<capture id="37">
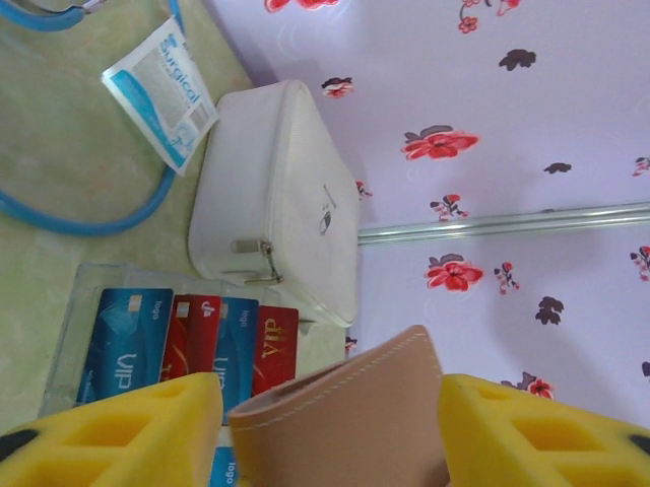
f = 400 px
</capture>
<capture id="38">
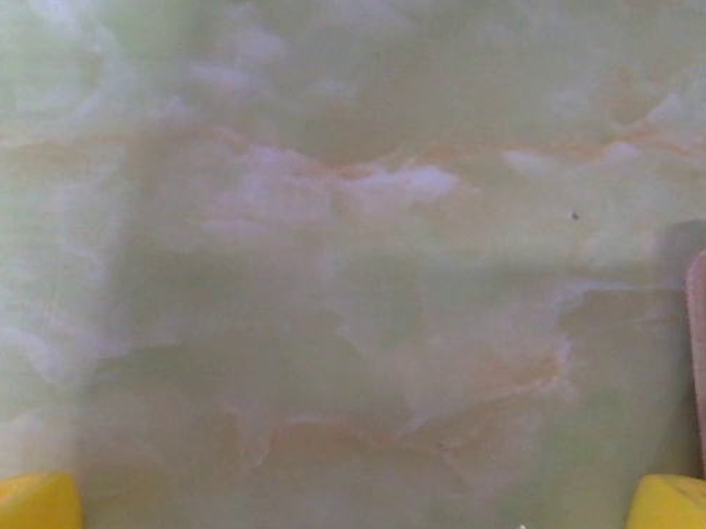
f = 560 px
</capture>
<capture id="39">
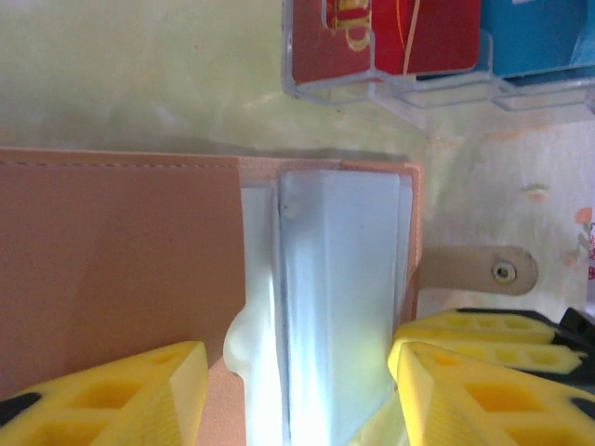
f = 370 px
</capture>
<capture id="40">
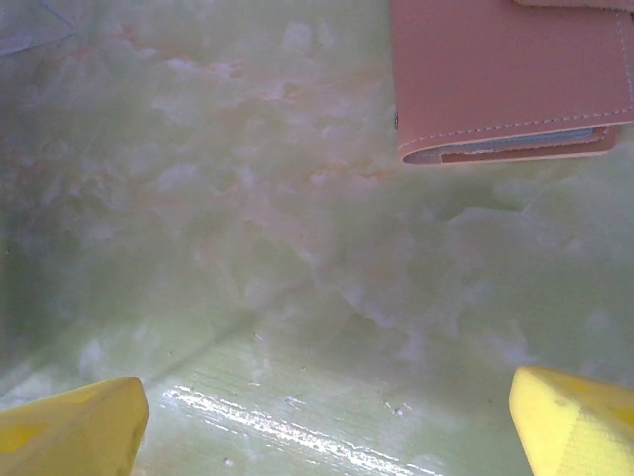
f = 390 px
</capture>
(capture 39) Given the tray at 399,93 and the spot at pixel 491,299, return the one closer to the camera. the tray at 399,93
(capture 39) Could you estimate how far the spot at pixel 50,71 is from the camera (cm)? 7.5 cm
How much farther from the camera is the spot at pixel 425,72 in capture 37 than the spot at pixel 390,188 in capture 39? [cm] 37.8 cm
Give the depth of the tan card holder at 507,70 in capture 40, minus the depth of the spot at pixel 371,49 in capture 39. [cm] 2.4 cm
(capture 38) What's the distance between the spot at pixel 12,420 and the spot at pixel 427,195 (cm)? 8.0 cm
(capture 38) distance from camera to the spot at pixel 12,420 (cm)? 9.3 cm
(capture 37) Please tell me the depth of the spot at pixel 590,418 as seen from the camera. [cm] 6.6 cm
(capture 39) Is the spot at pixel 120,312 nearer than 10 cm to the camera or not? yes
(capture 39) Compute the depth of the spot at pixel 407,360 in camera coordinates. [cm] 8.4 cm
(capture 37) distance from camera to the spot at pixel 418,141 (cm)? 64.5 cm
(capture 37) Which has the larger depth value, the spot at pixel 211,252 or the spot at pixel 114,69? the spot at pixel 211,252
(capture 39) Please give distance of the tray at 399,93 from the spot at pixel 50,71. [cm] 9.5 cm
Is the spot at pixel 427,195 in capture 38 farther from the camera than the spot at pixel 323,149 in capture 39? no
